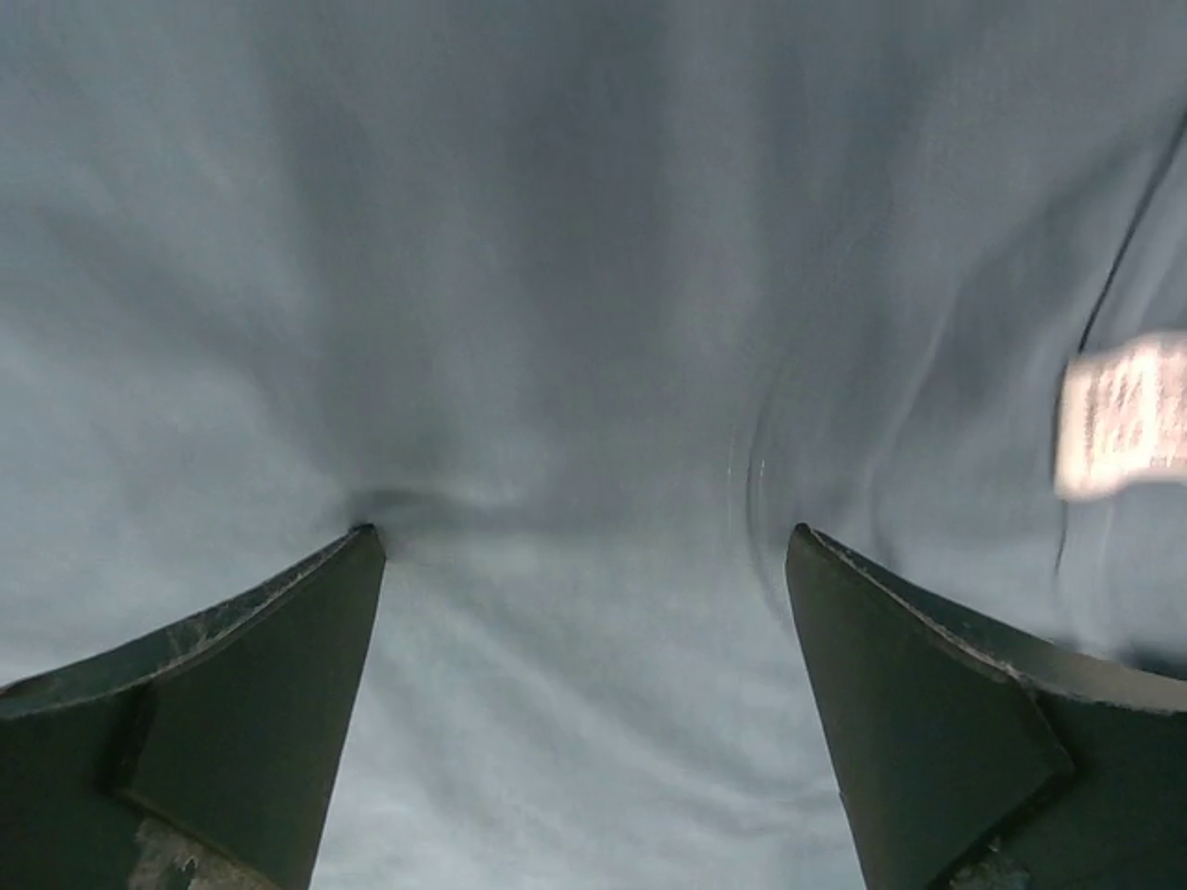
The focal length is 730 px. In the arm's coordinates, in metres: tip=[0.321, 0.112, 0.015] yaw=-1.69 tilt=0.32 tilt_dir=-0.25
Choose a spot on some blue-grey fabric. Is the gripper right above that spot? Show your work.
Blue-grey fabric: at (583, 295)
Spot straight below the gripper: (579, 532)
Offset right in the picture ≈ 0.002 m
Offset up in the picture ≈ 0.053 m
Picture right, in the arm's axes = (cos(yaw), sin(yaw)) = (cos(-1.69), sin(-1.69)) = (-0.119, -0.993)
Picture up, in the arm's axes = (-sin(yaw), cos(yaw)) = (0.993, -0.119)
Move = offset right × picture right + offset up × picture up = 0.002 × (-0.119, -0.993) + 0.053 × (0.993, -0.119) = (0.052, -0.008) m
New position = tip + move = (0.321, 0.112) + (0.052, -0.008) = (0.373, 0.104) m
Distance to move = √(0.052² + (-0.008)²) = 0.053 m
Lined up (within 0.02 m)? 0.053 ≥ 0.02, so no
